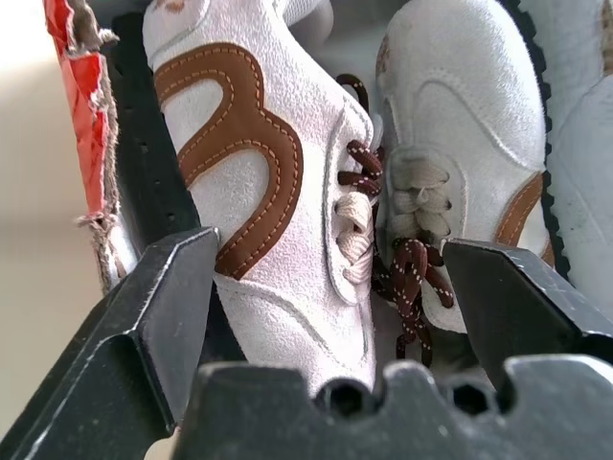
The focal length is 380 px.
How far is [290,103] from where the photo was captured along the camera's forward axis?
10.4cm

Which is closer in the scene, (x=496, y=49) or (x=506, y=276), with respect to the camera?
(x=506, y=276)

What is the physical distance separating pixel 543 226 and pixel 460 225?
0.110 feet

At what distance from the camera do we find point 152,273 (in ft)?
0.228

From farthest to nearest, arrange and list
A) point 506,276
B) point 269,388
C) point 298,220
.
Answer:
point 298,220, point 506,276, point 269,388

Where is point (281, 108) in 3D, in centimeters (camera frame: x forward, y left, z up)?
(10.4, 0.6, 3.3)

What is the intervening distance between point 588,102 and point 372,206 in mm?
81

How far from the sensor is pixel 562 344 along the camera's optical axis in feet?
0.203

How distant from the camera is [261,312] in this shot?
0.103m

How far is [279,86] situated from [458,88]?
0.062m

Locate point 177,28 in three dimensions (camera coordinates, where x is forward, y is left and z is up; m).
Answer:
(0.109, 0.036, 0.059)

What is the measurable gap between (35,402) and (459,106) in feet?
0.438

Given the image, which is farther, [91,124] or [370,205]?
[370,205]

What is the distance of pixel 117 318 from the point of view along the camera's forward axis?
2.37 inches

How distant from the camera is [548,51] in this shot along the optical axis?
131 mm

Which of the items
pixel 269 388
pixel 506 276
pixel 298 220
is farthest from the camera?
pixel 298 220

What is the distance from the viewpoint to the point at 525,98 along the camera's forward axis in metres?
0.121

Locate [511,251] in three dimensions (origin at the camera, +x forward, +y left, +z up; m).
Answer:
(0.076, -0.043, -0.004)

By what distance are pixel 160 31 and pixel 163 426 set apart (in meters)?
0.106

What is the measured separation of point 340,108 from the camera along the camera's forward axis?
108 millimetres

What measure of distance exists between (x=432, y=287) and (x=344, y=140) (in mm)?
59

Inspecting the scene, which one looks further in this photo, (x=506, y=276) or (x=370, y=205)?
(x=370, y=205)

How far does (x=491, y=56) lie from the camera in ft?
0.392
